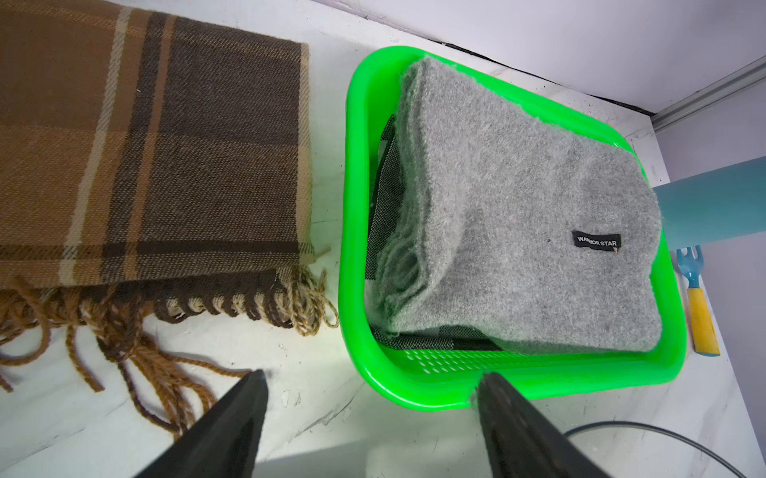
Prompt: Still short of the brown checked scarf after the jaws advance 3 in straight ahead? Format: JSON
Response: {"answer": true}

Prompt: left or right to line up w/ the brown checked scarf? Format: JSON
Response: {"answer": "left"}

Prompt: Homework: in the wrist camera image, how far above or below the gripper axis is the brown checked scarf in inches? Roughly is fine. Format: JSON Count up as positive.
Response: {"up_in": 2}

